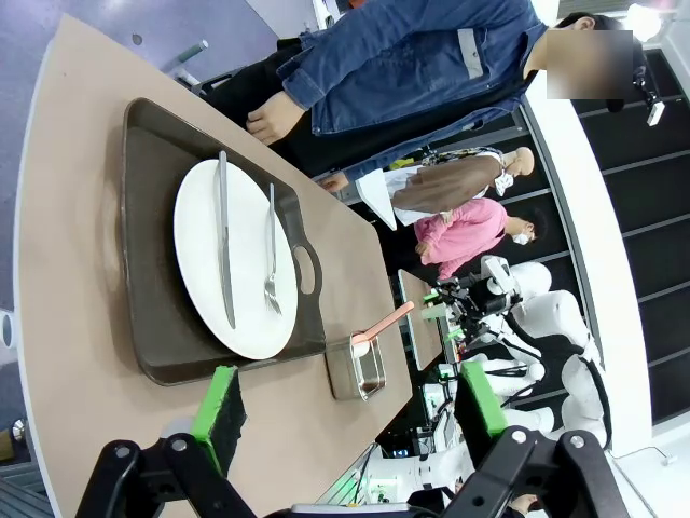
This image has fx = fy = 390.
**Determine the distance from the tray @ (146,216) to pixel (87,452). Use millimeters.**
230

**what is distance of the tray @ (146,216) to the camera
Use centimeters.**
36

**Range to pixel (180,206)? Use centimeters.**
38

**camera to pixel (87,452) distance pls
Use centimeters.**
23

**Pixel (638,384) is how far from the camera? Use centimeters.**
336

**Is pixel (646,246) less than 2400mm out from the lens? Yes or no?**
No

